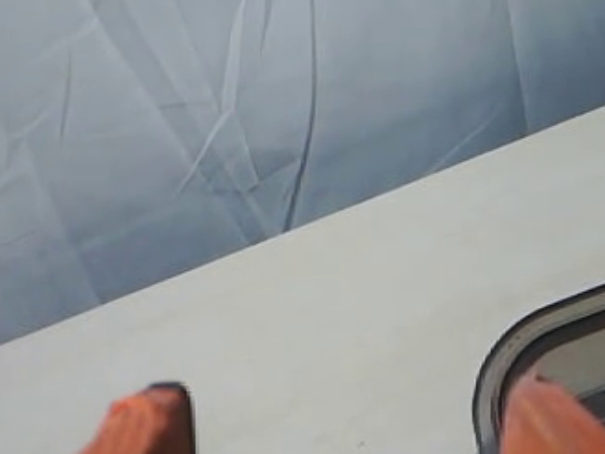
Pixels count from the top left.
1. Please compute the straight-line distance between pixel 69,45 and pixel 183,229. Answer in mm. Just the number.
178
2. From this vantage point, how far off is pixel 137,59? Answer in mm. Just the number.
682
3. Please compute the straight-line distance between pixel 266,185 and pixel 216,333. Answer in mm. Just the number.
204
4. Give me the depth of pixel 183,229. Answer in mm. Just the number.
757
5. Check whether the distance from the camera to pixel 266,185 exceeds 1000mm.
No.
